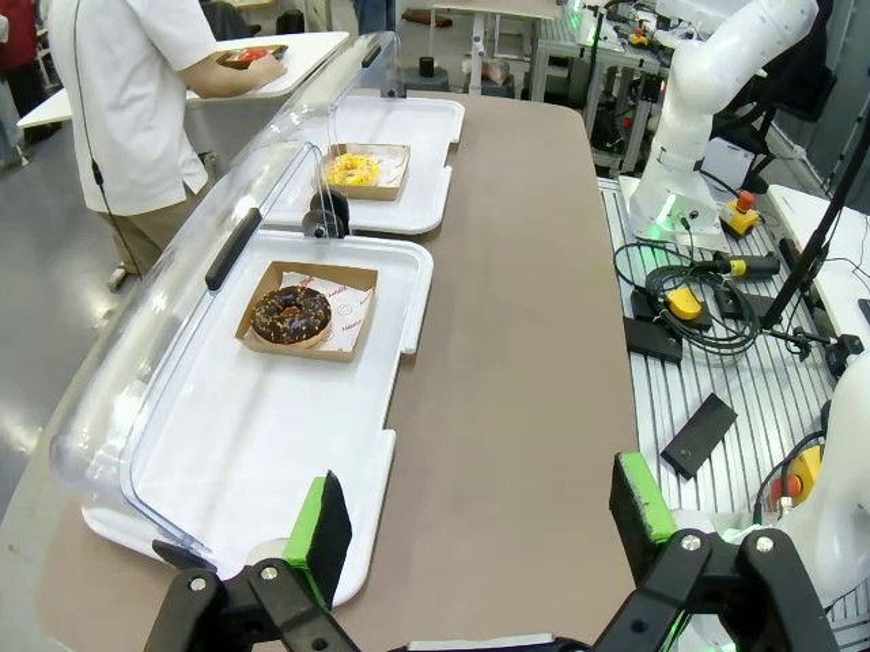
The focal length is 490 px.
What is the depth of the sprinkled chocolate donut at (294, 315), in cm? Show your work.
Actual size ≈ 9.0 cm
Opposite edges: (254, 310), (330, 319)
Size in the image = sqrt((330 - 254)^2 + (319 - 310)^2) = 77 px
Distance from the camera = focal length * actual size / size in the image = 490 * 9.0 / 77 = 57.3 cm
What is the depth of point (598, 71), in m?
1.973
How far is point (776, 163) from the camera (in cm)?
279.6
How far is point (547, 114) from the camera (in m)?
0.991
